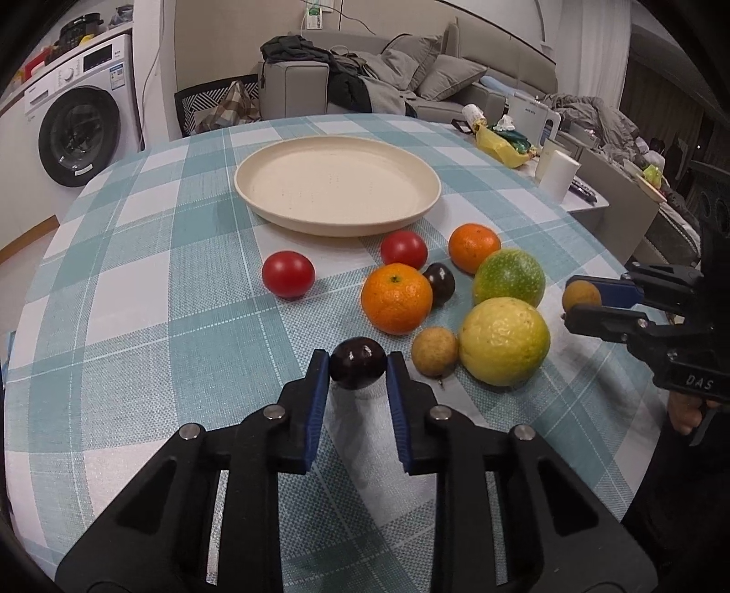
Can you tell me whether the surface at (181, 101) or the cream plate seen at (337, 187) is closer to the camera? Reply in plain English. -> Depth-wise, of the surface at (181, 101) and the cream plate seen at (337, 187), the nearer is the cream plate seen at (337, 187).
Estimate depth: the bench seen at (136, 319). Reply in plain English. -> The camera is separated from the bench seen at (136, 319) by 145 mm.
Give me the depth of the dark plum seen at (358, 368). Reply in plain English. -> From where the picture was taken, the dark plum seen at (358, 368) is about 113 mm away.
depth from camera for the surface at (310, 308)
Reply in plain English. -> The surface at (310, 308) has a depth from the camera of 170 mm.
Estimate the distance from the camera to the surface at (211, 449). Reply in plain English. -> Along the camera's viewing axis, the surface at (211, 449) is 64 mm out.
